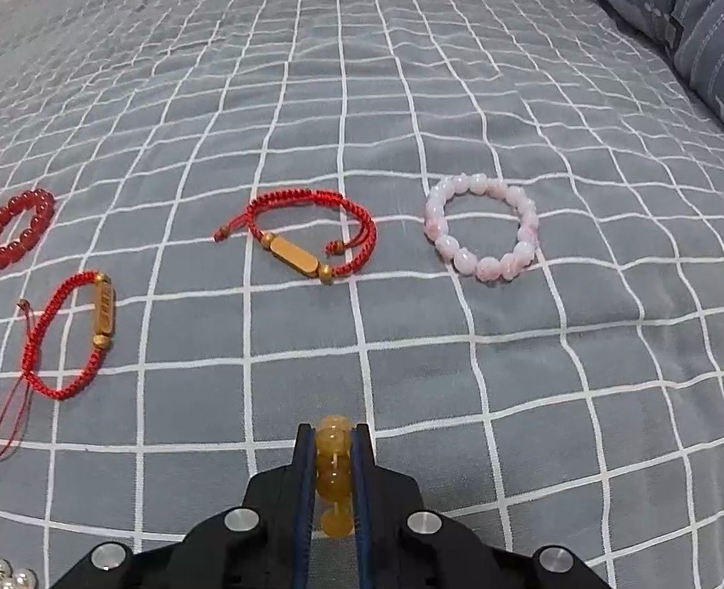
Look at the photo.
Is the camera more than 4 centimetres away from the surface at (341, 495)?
Yes

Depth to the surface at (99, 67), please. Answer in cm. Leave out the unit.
39.9

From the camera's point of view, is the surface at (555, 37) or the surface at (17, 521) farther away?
surface at (555, 37)

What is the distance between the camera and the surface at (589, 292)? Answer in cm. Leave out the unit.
19.5

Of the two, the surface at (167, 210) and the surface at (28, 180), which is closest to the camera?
surface at (167, 210)

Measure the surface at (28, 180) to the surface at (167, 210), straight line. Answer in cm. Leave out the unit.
17.6

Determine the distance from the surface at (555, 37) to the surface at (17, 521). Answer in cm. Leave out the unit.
64.8

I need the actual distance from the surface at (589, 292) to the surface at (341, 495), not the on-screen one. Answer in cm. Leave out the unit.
16.1

